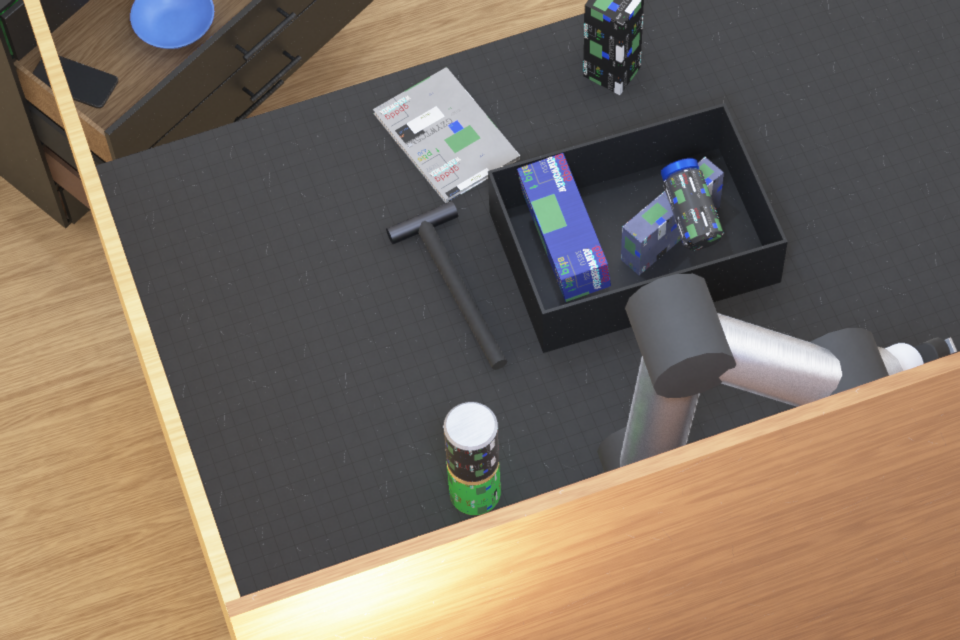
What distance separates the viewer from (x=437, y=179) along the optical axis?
374.8cm

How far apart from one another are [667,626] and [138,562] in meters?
1.26

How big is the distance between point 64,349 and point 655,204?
4.440 feet

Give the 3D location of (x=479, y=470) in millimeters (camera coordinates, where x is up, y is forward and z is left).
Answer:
(-209, 3351, 1)

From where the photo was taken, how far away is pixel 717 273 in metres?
3.57

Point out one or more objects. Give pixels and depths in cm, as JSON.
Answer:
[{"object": "can", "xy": [471, 441], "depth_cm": 329.4}, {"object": "book", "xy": [446, 134], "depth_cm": 378.8}]

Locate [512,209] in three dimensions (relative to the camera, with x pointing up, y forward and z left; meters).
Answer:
(0.171, 3.728, -0.050)

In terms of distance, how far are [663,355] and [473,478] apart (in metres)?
0.47

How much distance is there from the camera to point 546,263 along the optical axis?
3.68 metres

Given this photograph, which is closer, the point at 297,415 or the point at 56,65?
the point at 56,65

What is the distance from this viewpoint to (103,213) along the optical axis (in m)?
3.18

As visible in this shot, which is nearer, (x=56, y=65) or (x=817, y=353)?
(x=817, y=353)

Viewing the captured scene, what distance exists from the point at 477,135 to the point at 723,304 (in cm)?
47.9

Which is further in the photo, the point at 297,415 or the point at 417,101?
the point at 417,101

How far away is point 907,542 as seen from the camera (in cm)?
337.5

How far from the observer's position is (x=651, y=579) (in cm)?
315.1

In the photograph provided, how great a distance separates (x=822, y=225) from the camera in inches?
145.73

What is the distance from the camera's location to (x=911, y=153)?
376.0 centimetres
